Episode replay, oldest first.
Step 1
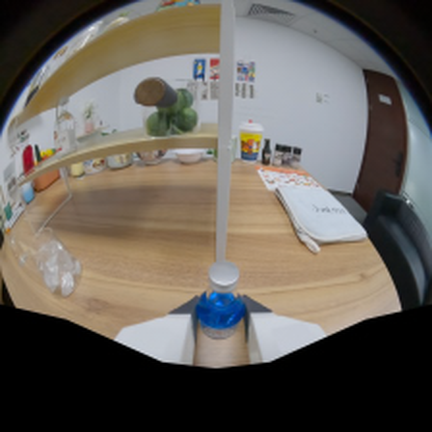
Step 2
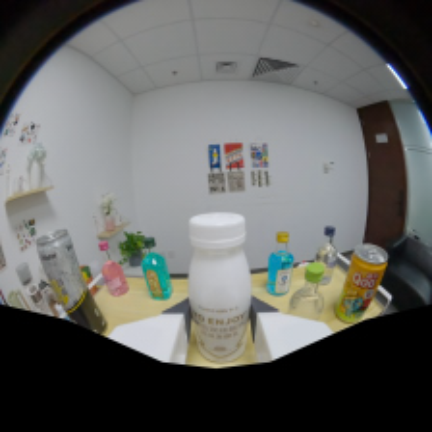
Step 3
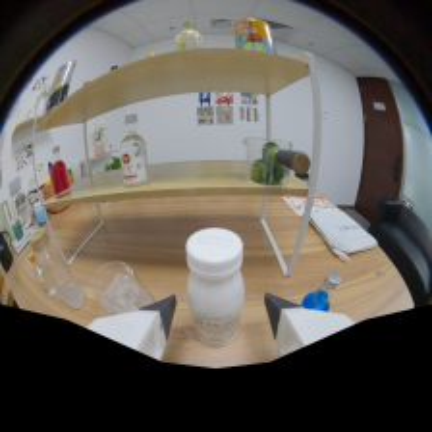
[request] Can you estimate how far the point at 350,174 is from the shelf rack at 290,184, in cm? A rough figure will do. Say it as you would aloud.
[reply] two hundred eighty centimetres
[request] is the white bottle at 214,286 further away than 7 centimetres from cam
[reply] yes
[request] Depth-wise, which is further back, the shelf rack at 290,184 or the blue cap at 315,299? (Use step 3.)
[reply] the shelf rack
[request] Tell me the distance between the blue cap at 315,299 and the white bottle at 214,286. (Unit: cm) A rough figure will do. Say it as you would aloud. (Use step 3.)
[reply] thirteen centimetres
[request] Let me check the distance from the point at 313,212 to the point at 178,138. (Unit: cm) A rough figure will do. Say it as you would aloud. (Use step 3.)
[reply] one hundred eighty-two centimetres
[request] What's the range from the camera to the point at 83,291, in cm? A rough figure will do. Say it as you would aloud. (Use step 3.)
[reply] twenty-one centimetres
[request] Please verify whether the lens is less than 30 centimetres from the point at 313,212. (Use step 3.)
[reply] no
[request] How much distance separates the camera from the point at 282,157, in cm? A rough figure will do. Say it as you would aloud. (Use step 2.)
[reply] one hundred eighty-three centimetres
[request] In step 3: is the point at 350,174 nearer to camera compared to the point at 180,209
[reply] no
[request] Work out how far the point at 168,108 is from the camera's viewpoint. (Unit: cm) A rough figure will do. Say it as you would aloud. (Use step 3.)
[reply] one hundred sixty-three centimetres
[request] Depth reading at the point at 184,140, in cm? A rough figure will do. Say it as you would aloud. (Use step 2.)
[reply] one hundred seventy-nine centimetres
